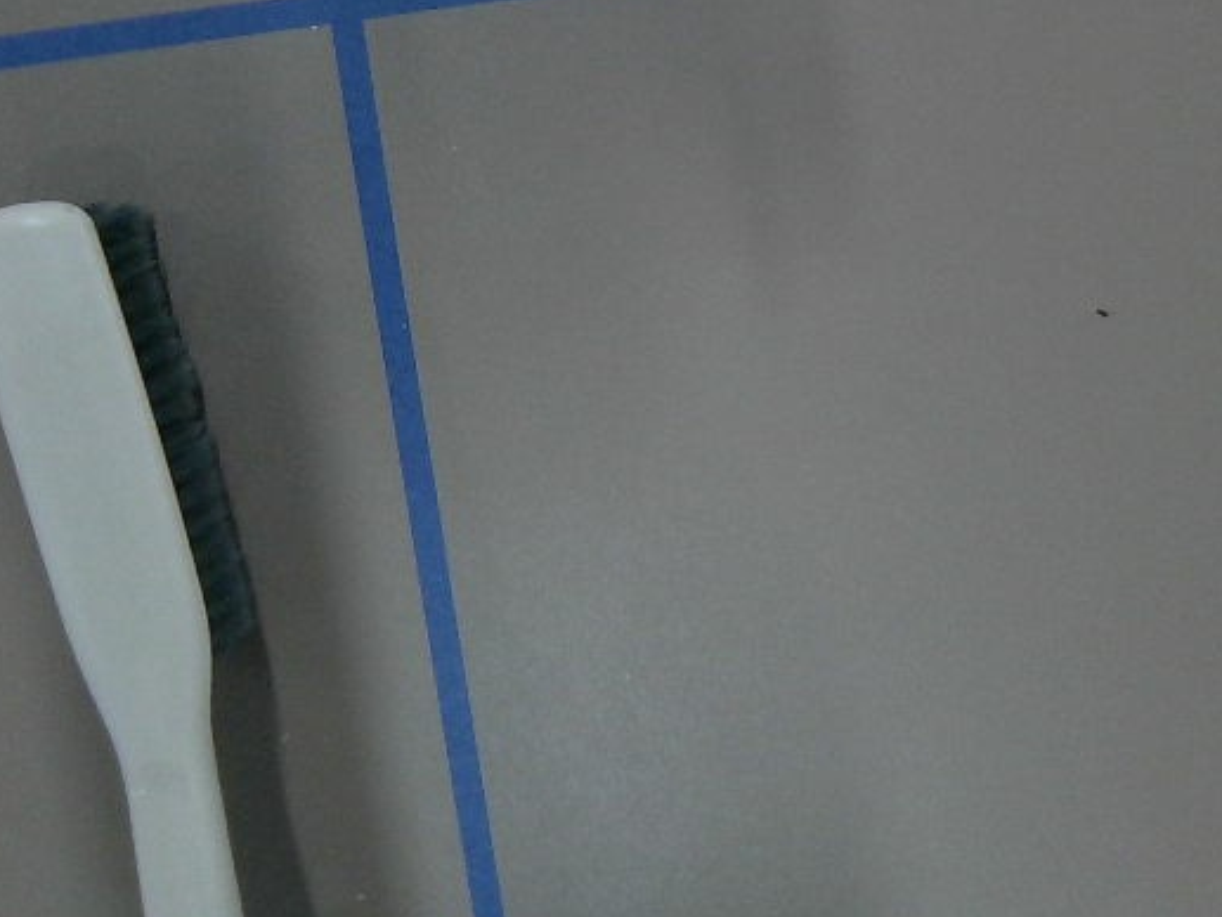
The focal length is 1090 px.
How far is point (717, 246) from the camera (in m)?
0.36
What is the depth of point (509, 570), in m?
0.36
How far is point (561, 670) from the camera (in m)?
0.36
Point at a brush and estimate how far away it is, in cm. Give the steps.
Position in the image: (67, 294)
Endpoints: (42, 204), (231, 851)
Size in the image = sqrt((231 - 42)^2 + (851 - 204)^2) = 674 px
Actual size: about 18.4 cm
Depth = focal length * actual size / size in the image = 1090 * 18.4 / 674 = 29.8 cm
